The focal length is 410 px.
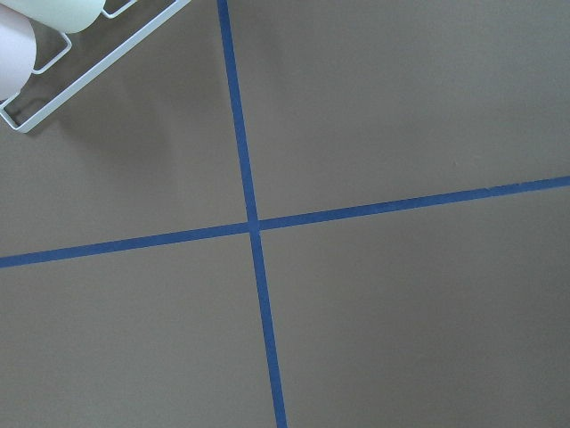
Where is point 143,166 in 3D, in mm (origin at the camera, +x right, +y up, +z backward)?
(-134, 48, -393)

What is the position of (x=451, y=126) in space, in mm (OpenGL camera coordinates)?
(162, 88, -405)

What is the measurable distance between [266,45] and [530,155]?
0.280 metres

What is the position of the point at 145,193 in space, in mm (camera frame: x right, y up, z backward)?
(-132, 21, -392)

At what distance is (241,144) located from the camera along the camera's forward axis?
15.61 inches

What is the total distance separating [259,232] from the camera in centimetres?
39.5

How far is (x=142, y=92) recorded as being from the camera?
395mm

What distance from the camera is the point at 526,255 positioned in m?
0.403

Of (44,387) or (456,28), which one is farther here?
(456,28)

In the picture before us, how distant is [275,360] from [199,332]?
7.6 cm

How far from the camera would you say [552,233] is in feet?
1.329

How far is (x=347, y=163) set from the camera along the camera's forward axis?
15.74 inches

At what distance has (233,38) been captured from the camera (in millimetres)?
400

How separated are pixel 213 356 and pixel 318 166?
0.206 metres

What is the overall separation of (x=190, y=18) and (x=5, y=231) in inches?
10.49

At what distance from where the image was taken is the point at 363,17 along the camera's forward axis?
1.330 ft

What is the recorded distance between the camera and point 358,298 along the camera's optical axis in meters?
0.396

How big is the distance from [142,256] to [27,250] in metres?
0.108

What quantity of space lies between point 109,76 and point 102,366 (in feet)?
0.898
